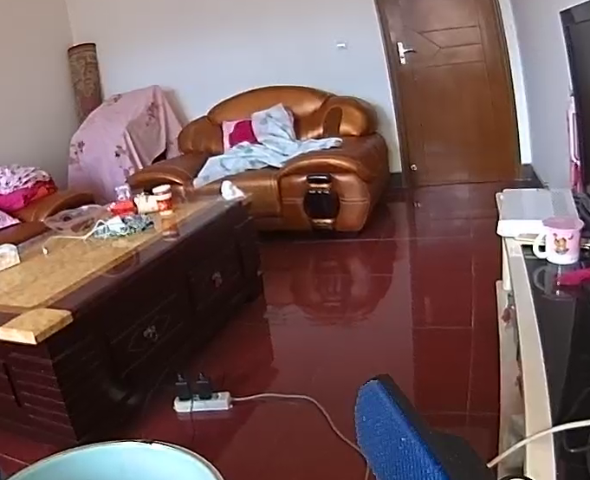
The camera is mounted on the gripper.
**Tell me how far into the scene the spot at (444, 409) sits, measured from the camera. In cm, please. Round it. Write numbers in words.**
one hundred forty centimetres

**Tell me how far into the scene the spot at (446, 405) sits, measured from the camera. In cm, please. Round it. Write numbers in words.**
one hundred forty-two centimetres

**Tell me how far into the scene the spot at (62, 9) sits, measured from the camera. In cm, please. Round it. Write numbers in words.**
four hundred twenty centimetres

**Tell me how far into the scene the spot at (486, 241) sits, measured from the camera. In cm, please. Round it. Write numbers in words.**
two hundred sixty-three centimetres

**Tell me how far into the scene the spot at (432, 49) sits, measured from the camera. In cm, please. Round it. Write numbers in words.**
three hundred sixty centimetres

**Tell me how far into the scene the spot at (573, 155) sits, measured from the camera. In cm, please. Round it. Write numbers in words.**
one hundred forty-six centimetres

